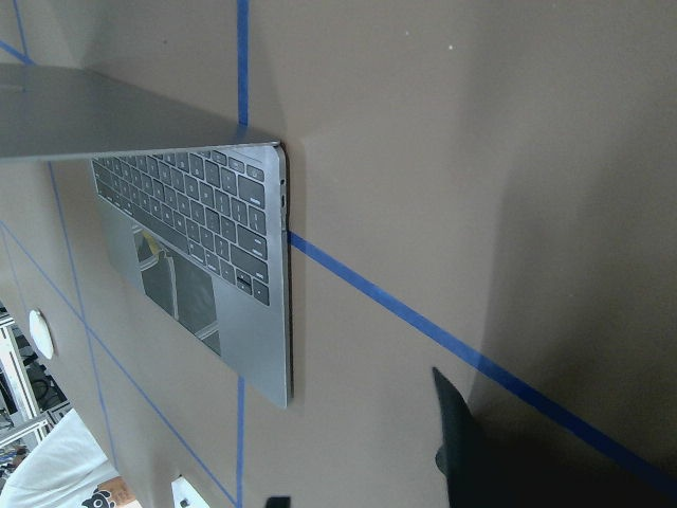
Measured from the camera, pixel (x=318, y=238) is 0.298 m away.
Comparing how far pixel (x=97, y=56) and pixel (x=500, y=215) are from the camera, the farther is pixel (x=97, y=56).
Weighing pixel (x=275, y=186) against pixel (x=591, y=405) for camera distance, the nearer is pixel (x=591, y=405).
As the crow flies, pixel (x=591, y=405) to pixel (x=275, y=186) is 0.201 m.
